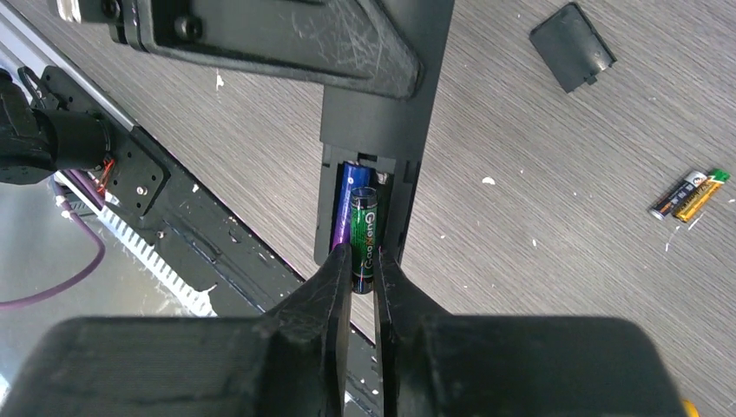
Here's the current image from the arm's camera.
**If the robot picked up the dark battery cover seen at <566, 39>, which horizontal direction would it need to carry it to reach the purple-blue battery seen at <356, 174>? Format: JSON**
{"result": "left"}

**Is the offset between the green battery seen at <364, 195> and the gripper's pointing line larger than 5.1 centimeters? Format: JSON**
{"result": false}

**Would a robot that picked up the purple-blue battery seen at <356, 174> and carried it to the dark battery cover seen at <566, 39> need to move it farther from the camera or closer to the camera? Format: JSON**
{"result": "farther"}

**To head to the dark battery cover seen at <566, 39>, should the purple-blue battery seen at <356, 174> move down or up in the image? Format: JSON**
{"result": "up"}

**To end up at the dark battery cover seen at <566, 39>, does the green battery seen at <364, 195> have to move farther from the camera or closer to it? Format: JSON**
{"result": "farther"}

